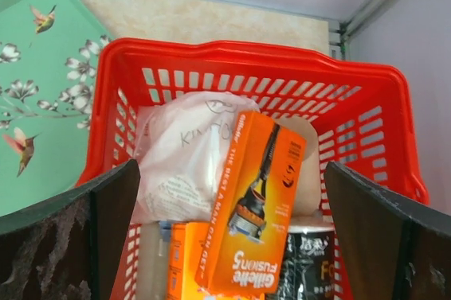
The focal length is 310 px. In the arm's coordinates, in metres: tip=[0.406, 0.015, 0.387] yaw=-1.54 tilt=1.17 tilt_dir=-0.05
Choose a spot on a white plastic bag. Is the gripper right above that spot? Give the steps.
White plastic bag: pixel (184, 154)
Where the gripper would land: (198, 193)
Offset right in the picture ≈ -0.015 m
Offset up in the picture ≈ 0.039 m
Picture right, in the arm's axes = (cos(yaw), sin(yaw)) = (cos(-1.54), sin(-1.54)) = (0.031, -1.000)
Picture up, in the arm's axes = (-sin(yaw), cos(yaw)) = (1.000, 0.031)
Move = offset right × picture right + offset up × picture up = -0.015 × (0.031, -1.000) + 0.039 × (1.000, 0.031) = (0.039, 0.016) m
Target = tip + move = (0.406, 0.015) + (0.039, 0.016) = (0.445, 0.031) m
Distance to move = √(0.039² + 0.016²) = 0.042 m
Lined up (within 0.02 m)? 0.042 ≥ 0.02, so no
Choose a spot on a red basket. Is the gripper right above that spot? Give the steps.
Red basket: pixel (256, 63)
Where the gripper would land: (198, 193)
Offset right in the picture ≈ 0.048 m
Offset up in the picture ≈ 0.126 m
Picture right, in the arm's axes = (cos(yaw), sin(yaw)) = (cos(-1.54), sin(-1.54)) = (0.031, -1.000)
Picture up, in the arm's axes = (-sin(yaw), cos(yaw)) = (1.000, 0.031)
Move = offset right × picture right + offset up × picture up = 0.048 × (0.031, -1.000) + 0.126 × (1.000, 0.031) = (0.127, -0.044) m
Target = tip + move = (0.406, 0.015) + (0.127, -0.044) = (0.533, -0.029) m
Distance to move = √(0.127² + (-0.044)²) = 0.134 m
Lined up (within 0.02 m)? 0.134 ≥ 0.02, so no
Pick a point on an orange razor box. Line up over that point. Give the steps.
Orange razor box: pixel (252, 202)
Where the gripper would land: (198, 193)
Offset right in the picture ≈ 0.054 m
Offset up in the picture ≈ -0.008 m
Picture right, in the arm's axes = (cos(yaw), sin(yaw)) = (cos(-1.54), sin(-1.54)) = (0.031, -1.000)
Picture up, in the arm's axes = (-sin(yaw), cos(yaw)) = (1.000, 0.031)
Move = offset right × picture right + offset up × picture up = 0.054 × (0.031, -1.000) + (-0.008) × (1.000, 0.031) = (-0.006, -0.054) m
Target = tip + move = (0.406, 0.015) + (-0.006, -0.054) = (0.400, -0.039) m
Distance to move = √((-0.006)² + (-0.054)²) = 0.054 m
Already lined up (within 0.02 m)? 0.054 ≥ 0.02, so no
